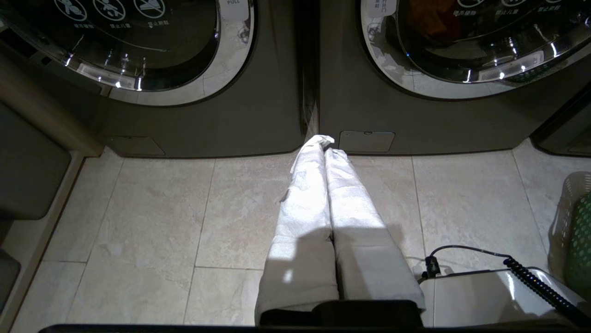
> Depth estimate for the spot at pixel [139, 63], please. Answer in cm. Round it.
70
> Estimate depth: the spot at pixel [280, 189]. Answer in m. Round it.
1.00
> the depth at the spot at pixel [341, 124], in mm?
884
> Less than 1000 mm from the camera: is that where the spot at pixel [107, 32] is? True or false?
True.
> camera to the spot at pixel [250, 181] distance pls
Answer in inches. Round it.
41
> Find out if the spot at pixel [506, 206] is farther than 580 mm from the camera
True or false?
True.
